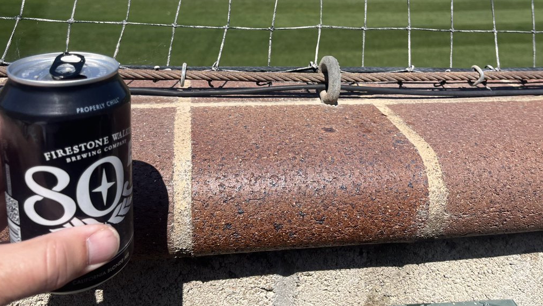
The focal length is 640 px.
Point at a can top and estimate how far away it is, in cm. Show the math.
Pixel: (62, 69)
Endpoints: (7, 71), (117, 66)
Apparent size = sqrt((117 - 7)**2 + (71 - 66)**2) = 110 px
True size ~ 5.8 cm
Distance = focal length * true size / apparent size = 640 * 5.8 / 110 = 33.7 cm
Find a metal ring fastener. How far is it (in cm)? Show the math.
Pixel: (330, 79)
Endpoints: (330, 55), (331, 105)
Apparent size = sqrt((331 - 330)**2 + (105 - 55)**2) = 50 px
True size ~ 3.7 cm
Distance = focal length * true size / apparent size = 640 * 3.7 / 50 = 47.4 cm
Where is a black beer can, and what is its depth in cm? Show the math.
Pixel: (67, 150)
Endpoints: (54, 54), (85, 289)
Apparent size = sqrt((85 - 54)**2 + (289 - 54)**2) = 237 px
True size ~ 11.8 cm
Distance = focal length * true size / apparent size = 640 * 11.8 / 237 = 31.9 cm
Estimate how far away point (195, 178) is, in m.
0.38
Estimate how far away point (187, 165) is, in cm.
39.0
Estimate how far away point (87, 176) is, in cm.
32.1
